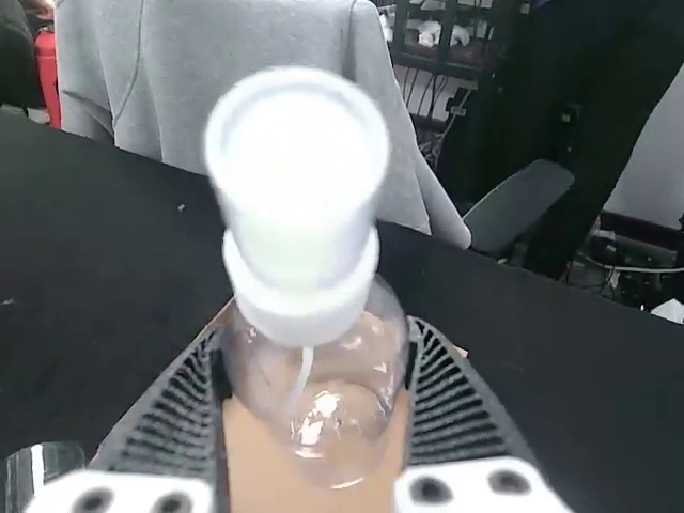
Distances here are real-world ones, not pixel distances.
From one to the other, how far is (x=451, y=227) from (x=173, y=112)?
0.32m

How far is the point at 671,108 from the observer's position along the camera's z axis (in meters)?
1.08

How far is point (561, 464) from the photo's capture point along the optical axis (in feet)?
0.96

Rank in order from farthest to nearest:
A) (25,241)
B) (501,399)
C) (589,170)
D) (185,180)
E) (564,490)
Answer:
(589,170)
(185,180)
(25,241)
(501,399)
(564,490)

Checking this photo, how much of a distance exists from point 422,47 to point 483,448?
1.18m

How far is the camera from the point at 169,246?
0.43 metres

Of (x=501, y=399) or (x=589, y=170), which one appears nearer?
(x=501, y=399)

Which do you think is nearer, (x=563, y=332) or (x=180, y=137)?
(x=563, y=332)

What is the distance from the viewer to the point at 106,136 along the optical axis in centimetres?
59.5

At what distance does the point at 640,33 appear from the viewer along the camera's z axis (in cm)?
95.9

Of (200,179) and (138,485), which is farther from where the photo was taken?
(200,179)

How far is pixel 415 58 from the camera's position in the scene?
1140 mm

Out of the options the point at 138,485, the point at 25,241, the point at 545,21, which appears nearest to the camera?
the point at 138,485

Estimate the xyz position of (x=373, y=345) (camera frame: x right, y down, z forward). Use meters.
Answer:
(0.008, 0.021, 0.108)

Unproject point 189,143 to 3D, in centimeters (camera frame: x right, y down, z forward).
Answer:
(-15.9, -11.5, 52.3)

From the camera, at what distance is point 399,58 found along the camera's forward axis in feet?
3.77

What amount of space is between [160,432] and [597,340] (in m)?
0.36

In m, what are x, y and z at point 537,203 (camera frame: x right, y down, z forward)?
(0.274, -0.064, 0.662)

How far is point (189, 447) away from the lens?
86 millimetres

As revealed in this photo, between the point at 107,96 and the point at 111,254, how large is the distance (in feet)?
0.79

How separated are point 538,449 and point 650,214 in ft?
3.82

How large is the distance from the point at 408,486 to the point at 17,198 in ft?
1.70

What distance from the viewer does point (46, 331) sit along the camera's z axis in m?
0.35
